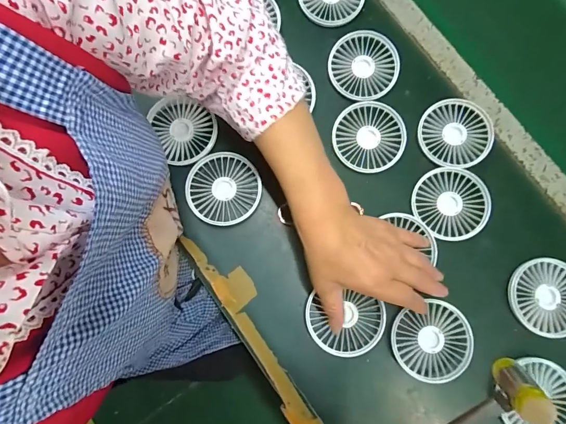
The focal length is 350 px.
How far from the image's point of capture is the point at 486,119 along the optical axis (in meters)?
0.439

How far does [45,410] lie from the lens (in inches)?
8.56

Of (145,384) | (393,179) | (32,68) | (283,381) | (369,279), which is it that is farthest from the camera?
(145,384)

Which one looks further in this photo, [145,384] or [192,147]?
[145,384]

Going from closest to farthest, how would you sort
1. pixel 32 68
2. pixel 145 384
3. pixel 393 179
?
pixel 32 68 → pixel 393 179 → pixel 145 384

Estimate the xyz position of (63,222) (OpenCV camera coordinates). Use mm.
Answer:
(-123, 6, 198)

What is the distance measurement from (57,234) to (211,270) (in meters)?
0.231

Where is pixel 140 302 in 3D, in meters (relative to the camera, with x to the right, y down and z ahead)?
(-0.119, 0.076, 0.293)

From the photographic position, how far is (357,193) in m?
0.443

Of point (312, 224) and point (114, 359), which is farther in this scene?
point (312, 224)

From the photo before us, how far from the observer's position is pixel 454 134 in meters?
0.440

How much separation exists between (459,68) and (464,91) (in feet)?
0.105

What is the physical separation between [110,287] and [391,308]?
0.295 meters

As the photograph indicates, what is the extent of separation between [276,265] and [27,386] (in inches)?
10.27

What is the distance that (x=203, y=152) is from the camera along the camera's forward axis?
0.425m

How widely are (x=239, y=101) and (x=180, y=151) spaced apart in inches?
5.54

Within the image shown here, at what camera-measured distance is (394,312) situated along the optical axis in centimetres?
40.4

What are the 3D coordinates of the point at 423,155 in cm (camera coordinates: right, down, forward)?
(17.5, -7.1, 43.7)

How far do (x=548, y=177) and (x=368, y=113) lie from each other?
236 mm

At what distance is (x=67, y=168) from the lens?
0.218 metres

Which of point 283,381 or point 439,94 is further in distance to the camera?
point 439,94

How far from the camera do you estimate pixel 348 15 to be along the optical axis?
0.465 metres

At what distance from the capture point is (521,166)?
17.22 inches
